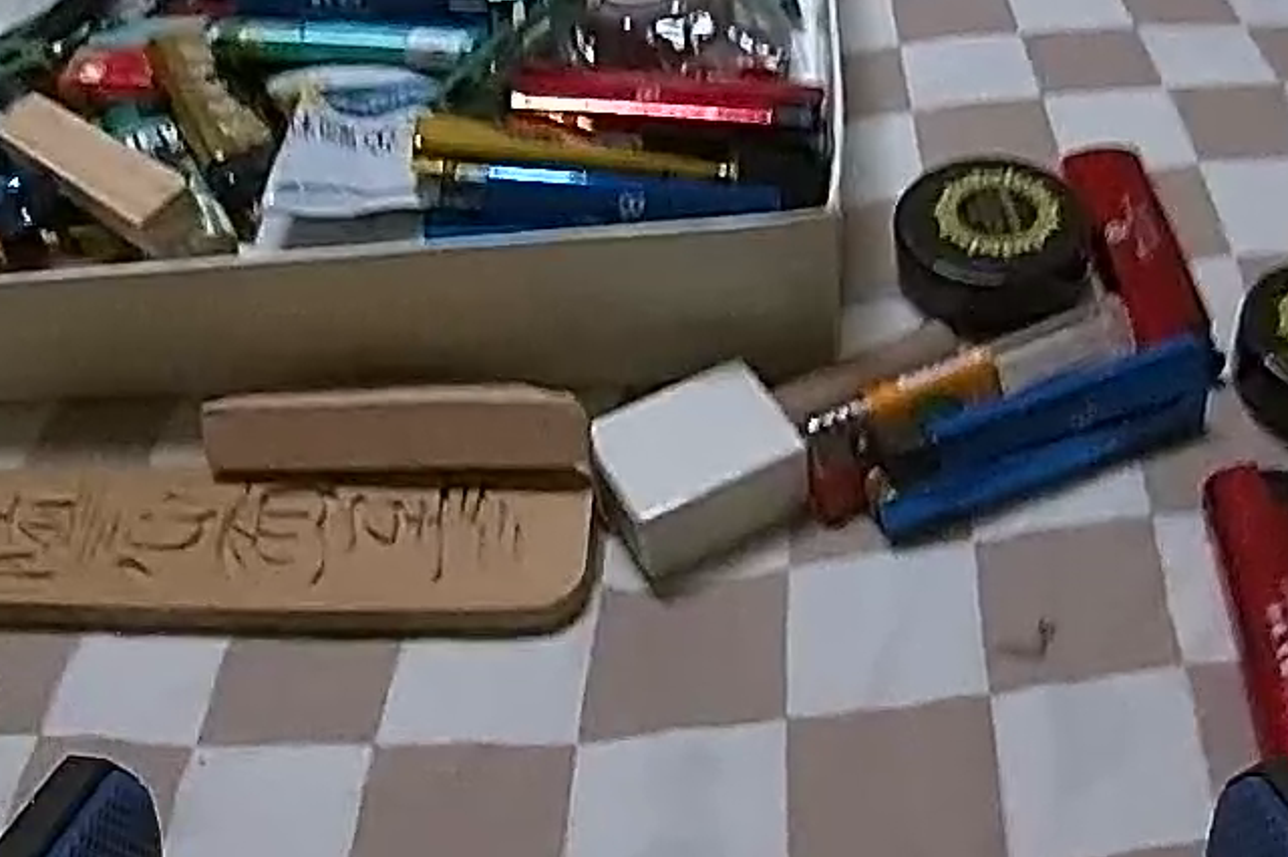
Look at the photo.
- After a horizontal flip (left swapped with right), which half of the image would the part of the shallow beige tray at (318,320) be in, right or left?
(A) right
(B) left
- A
- Starting at the white cube at (701,471) in the picture, which direction, right or left, leads horizontally to the wooden block at (393,431)?
(A) left
(B) right
- A
- If the white cube at (701,471) is going to bump into the carved wooden plaque by moving sideways, it has to move which way in the picture, left or right?
(A) right
(B) left
- B
- Taking max over x of the image's centre point and the carved wooden plaque, which would be picked, the object or the centre?
(A) the object
(B) the centre
- B
- To tow the wooden block at (393,431) closer to the centre of the photo, which side of it should the rope be tied to, left or right?
(A) left
(B) right
- B
